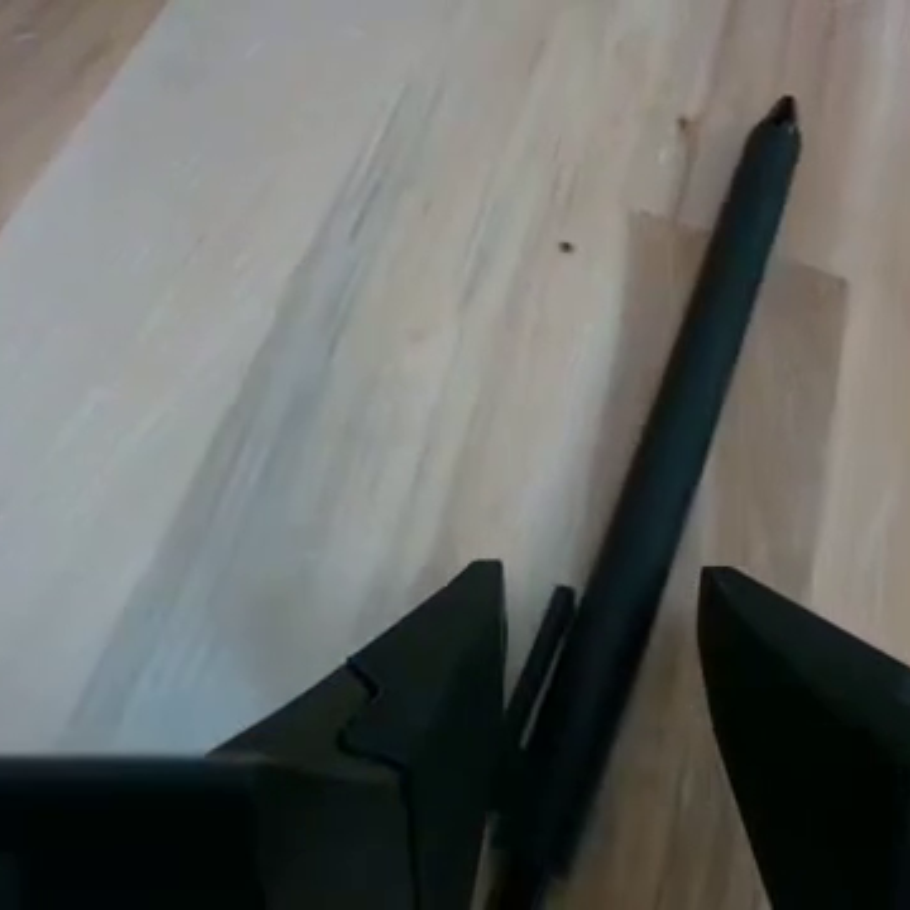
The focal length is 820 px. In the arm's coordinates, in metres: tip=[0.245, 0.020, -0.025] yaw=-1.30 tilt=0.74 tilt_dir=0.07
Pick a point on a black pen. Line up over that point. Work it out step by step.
Black pen: at (693, 380)
Going straight down, the gripper lands at: (608, 606)
Error right in the picture ≈ 0.007 m
Error up in the picture ≈ 0.025 m
Picture right, in the arm's axes = (cos(yaw), sin(yaw)) = (cos(-1.30), sin(-1.30)) = (0.267, -0.964)
Picture up, in the arm's axes = (-sin(yaw), cos(yaw)) = (0.964, 0.267)
Move = error right × picture right + error up × picture up = 0.007 × (0.267, -0.964) + 0.025 × (0.964, 0.267) = (0.026, 0.000) m
Target = tip + move = (0.245, 0.020) + (0.026, 0.000) = (0.271, 0.020) m
Distance to move = √(0.026² + 0.000²) = 0.026 m
Lined up before moving (within 0.02 m)? 0.026 ≥ 0.02, so no
